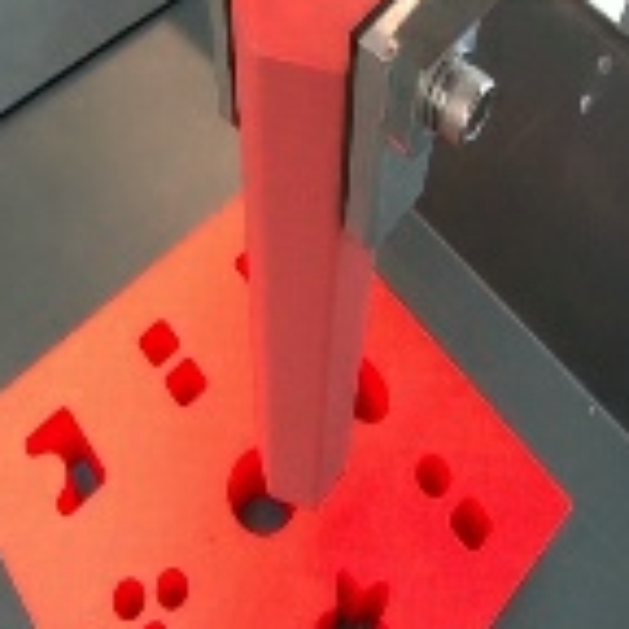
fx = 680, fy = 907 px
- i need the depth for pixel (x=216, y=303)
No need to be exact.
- 15 inches
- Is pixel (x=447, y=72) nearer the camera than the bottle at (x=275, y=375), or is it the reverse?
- No bottle in view, so I can't say.
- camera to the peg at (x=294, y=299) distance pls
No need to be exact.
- 6 inches
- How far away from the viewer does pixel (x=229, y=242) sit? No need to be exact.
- 16 inches
